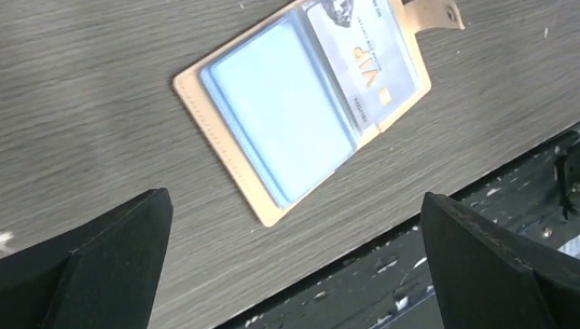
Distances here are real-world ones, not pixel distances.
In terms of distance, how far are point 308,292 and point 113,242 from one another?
0.734 feet

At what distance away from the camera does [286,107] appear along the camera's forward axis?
0.271 metres

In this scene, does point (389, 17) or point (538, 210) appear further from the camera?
point (538, 210)

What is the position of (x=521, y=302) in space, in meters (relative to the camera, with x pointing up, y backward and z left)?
(-0.024, -0.082, -0.041)

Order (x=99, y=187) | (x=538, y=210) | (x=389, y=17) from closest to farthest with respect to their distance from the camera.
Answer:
(x=99, y=187) < (x=389, y=17) < (x=538, y=210)

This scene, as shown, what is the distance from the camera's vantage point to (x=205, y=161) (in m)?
0.260

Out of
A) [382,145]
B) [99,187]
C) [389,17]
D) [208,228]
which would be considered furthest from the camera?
[382,145]

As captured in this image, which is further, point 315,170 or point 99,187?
point 315,170

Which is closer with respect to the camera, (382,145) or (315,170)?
(315,170)

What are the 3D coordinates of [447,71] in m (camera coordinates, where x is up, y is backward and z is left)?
(0.069, -0.342, -0.118)

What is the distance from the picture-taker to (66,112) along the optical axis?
0.729 ft

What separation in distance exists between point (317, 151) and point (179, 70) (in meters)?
0.095

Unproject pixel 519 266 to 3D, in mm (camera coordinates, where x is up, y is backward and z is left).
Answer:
(-19, -84, -42)

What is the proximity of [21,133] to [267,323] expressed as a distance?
180 mm

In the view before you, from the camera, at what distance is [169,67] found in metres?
0.242

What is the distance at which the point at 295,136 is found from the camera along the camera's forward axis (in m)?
0.277

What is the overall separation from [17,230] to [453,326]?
0.198 m

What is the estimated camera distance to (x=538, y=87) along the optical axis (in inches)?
15.71

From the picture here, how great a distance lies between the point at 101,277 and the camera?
101mm

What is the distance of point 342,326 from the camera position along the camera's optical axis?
1.089 ft

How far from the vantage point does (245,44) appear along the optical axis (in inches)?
10.02

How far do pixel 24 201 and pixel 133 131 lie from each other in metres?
0.059
